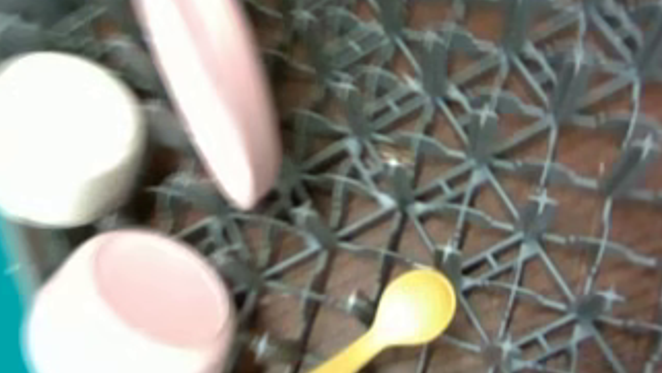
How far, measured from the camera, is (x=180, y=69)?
1.391 ft

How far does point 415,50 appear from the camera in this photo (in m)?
0.47

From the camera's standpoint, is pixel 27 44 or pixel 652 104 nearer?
pixel 652 104

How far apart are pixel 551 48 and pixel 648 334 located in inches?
7.10

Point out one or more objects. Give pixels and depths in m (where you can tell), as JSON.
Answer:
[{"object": "pale yellow spoon", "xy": [370, 338], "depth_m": 0.362}, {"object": "round plate", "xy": [199, 29]}]

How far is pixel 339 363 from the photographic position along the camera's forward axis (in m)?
0.37

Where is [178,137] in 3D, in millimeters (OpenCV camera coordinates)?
(-108, -35, 463)

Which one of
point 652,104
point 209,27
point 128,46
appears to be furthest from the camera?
point 128,46

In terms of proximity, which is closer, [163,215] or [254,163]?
[254,163]

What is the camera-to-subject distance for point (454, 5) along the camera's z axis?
1.542 ft

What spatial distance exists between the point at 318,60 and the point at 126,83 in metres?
0.15

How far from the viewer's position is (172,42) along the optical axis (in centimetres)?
41.8

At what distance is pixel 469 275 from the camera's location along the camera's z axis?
1.410 ft

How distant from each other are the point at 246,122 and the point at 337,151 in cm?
15.0

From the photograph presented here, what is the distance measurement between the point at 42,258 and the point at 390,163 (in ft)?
0.76

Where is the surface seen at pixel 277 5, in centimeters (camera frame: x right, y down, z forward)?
(-4.1, -13.2, 49.1)

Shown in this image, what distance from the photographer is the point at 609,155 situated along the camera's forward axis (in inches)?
16.99

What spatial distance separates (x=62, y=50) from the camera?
1.644ft
